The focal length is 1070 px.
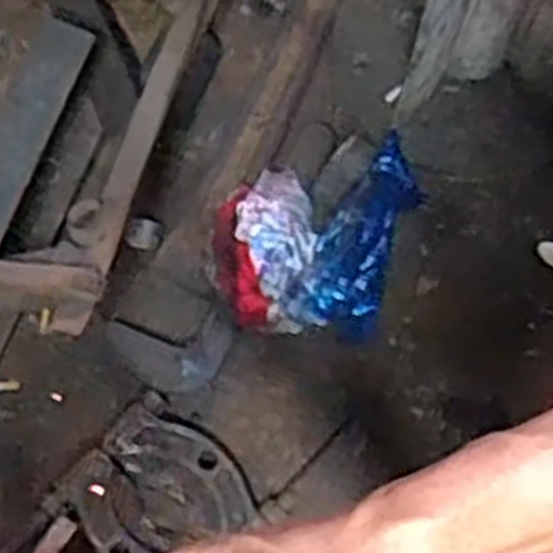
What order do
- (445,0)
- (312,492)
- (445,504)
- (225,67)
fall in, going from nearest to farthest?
(445,504), (445,0), (312,492), (225,67)

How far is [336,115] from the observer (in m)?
1.448

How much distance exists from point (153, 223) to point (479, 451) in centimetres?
104.1

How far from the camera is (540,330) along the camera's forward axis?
54.64 inches

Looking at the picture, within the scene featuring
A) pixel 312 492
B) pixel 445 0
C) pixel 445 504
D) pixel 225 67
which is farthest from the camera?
pixel 225 67

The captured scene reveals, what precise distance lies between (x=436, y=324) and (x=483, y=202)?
0.575 ft

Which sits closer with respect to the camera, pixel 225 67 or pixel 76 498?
pixel 76 498

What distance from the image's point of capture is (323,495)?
1296 millimetres

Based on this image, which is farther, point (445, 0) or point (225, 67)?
point (225, 67)

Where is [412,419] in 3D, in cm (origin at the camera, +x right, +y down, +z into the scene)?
(16.9, 17.9, 133.7)

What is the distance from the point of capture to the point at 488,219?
4.637 ft

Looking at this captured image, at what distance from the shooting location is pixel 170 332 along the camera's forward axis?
132.8 centimetres

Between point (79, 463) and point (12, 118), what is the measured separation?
42.0 centimetres

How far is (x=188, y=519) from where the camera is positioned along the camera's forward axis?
127.5 centimetres

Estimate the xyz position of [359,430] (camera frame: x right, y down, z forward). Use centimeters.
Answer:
(10.2, 19.1, 132.6)

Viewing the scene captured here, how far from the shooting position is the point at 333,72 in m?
1.462

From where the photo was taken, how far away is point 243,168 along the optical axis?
1414 mm

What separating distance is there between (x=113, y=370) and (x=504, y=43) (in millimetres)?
635

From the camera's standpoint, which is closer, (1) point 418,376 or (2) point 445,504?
(2) point 445,504

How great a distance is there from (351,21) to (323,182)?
23.3 cm

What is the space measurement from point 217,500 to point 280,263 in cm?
30.1

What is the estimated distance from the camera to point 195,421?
4.286ft

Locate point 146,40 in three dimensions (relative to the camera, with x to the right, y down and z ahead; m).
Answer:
(-0.178, -0.320, 1.468)
